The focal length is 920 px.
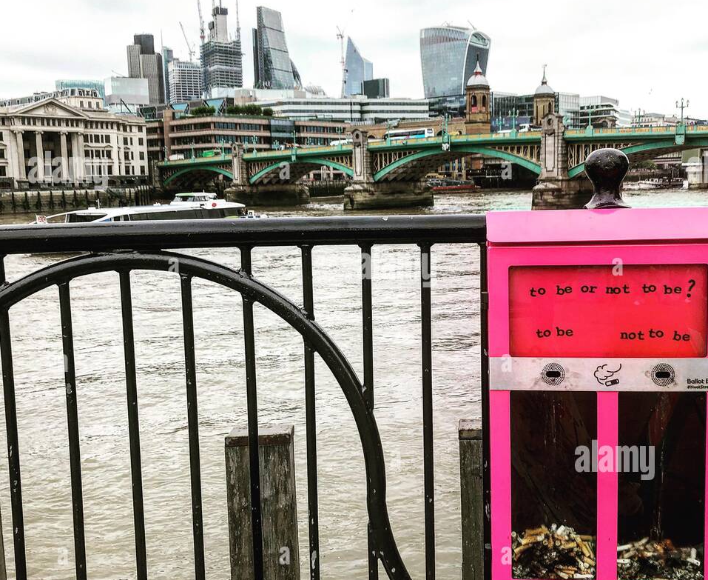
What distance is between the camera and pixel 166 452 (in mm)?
7979

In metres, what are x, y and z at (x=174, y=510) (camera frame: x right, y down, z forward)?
(-1.27, 1.56, 6.60)

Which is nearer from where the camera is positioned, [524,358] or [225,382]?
[524,358]

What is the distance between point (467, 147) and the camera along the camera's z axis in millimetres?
48474

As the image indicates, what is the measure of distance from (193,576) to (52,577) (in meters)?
0.85

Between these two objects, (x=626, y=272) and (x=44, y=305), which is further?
(x=44, y=305)

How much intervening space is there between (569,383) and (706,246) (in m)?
0.37

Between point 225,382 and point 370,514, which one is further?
point 225,382

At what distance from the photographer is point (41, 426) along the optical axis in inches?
360

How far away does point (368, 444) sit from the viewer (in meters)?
2.01

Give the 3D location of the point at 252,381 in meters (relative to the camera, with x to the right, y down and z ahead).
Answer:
(-0.23, 0.21, 2.14)

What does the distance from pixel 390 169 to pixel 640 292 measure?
176 ft

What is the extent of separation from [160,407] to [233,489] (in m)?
7.66

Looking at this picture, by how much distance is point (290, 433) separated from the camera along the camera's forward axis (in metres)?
2.19

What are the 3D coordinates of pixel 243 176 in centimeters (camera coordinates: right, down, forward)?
(-765, -787, 6484)

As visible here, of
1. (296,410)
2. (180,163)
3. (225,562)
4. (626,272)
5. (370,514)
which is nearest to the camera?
(626,272)

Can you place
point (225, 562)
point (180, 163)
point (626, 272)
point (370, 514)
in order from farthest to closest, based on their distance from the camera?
point (180, 163), point (225, 562), point (370, 514), point (626, 272)

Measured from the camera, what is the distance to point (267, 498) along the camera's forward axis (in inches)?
86.1

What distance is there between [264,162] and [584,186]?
966 inches

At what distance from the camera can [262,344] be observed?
13190mm

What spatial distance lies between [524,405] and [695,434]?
343 mm

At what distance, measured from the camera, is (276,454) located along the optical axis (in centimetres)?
218

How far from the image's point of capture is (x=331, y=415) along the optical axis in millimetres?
8902
